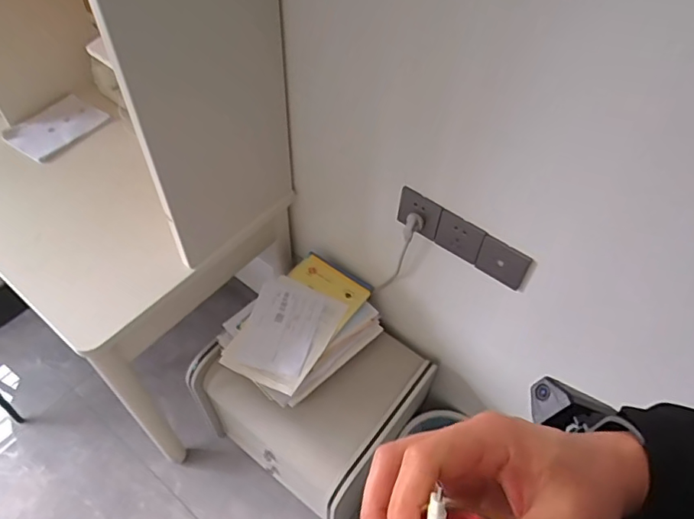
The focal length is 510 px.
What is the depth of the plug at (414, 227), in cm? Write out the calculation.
Edges: (415, 212), (407, 243)
Actual span ≈ 5.7 cm
Span in pixels = √((415 - 407)² + (243 - 212)²) = 32 px
Depth = focal length · actual span / span in pixels = 510 · 5.7 / 32 = 90.8 cm
